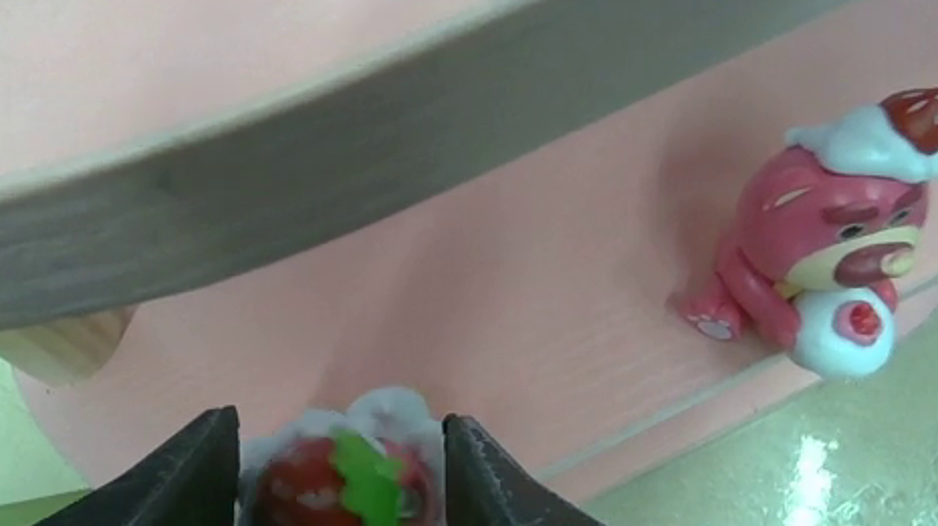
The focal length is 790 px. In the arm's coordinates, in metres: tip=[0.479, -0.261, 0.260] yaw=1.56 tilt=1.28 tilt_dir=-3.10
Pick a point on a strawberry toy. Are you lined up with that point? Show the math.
Strawberry toy: at (329, 504)
Where the gripper would land if lowered straight down: (338, 428)
Offset right in the picture ≈ 0.001 m
Offset up in the picture ≈ -0.016 m
Picture right, in the arm's axes = (cos(yaw), sin(yaw)) = (cos(1.56), sin(1.56)) = (0.011, 1.000)
Picture up, in the arm's axes = (-sin(yaw), cos(yaw)) = (-1.000, 0.011)
Move = offset right · picture right + offset up · picture up = 0.001 · (0.011, 1.000) + (-0.016) · (-1.000, 0.011) = (0.016, 0.001) m
Target = tip + move = (0.479, -0.261) + (0.016, 0.001) = (0.495, -0.260) m
Length of the move = √(0.016² + 0.001²) = 0.016 m
Lined up (within 0.02 m)? 0.016 < 0.02, so yes
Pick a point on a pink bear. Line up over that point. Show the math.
Pink bear: at (824, 242)
Where the gripper would land if lowered straight down: (338, 428)
Offset right in the picture ≈ 0.096 m
Offset up in the picture ≈ 0.035 m
Picture right, in the arm's axes = (cos(yaw), sin(yaw)) = (cos(1.56), sin(1.56)) = (0.011, 1.000)
Picture up, in the arm's axes = (-sin(yaw), cos(yaw)) = (-1.000, 0.011)
Move = offset right · picture right + offset up · picture up = 0.096 · (0.011, 1.000) + 0.035 · (-1.000, 0.011) = (-0.034, 0.096) m
Target = tip + move = (0.479, -0.261) + (-0.034, 0.096) = (0.445, -0.165) m
Length of the move = √((-0.034)² + 0.096²) = 0.102 m
Already lined up (within 0.02 m)? 0.102 ≥ 0.02, so no
